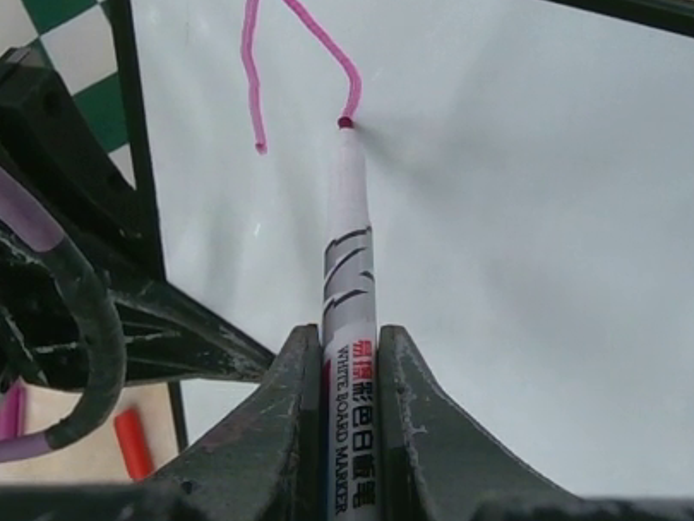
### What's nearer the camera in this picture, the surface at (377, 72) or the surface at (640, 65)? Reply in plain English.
Of the surface at (377, 72) and the surface at (640, 65), the one in front from the camera's view is the surface at (640, 65).

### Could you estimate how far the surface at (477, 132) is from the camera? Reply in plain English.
The z-distance from the camera to the surface at (477, 132) is 16.2 cm.

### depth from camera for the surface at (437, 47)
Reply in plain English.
The depth of the surface at (437, 47) is 14.7 cm.

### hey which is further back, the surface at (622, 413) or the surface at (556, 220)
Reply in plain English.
Between the surface at (622, 413) and the surface at (556, 220), the greater distance from the camera belongs to the surface at (622, 413).

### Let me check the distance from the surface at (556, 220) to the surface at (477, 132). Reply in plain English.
The estimated distance from the surface at (477, 132) to the surface at (556, 220) is 3.2 cm.

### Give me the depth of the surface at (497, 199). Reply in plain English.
The surface at (497, 199) sits 17.6 cm from the camera.

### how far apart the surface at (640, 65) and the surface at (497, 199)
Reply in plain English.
The surface at (640, 65) and the surface at (497, 199) are 5.0 cm apart.

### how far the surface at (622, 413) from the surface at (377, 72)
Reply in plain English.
The segment joining the surface at (622, 413) and the surface at (377, 72) has a length of 13.9 cm.

